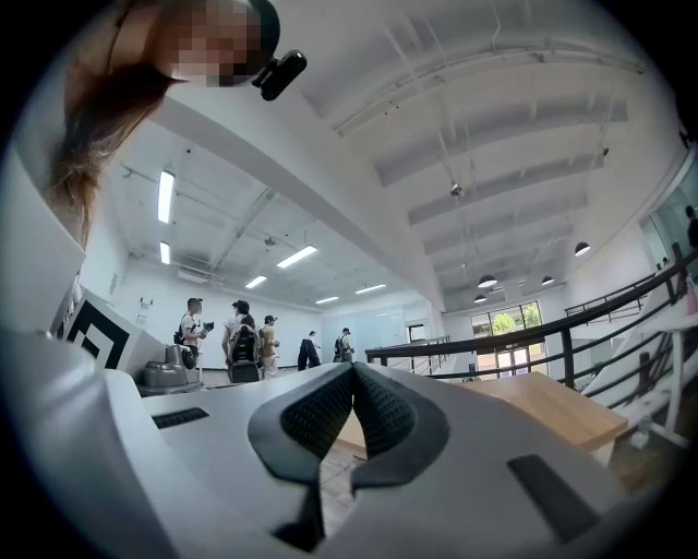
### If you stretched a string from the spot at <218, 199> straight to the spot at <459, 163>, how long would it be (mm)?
~4715 mm

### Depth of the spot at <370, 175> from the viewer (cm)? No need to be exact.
~240 cm

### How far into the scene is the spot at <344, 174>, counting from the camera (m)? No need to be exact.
~1.65 m

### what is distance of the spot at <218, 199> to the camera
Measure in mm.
~2584 mm

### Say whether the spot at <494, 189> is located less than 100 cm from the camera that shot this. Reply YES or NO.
NO

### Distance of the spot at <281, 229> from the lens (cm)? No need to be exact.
~395 cm

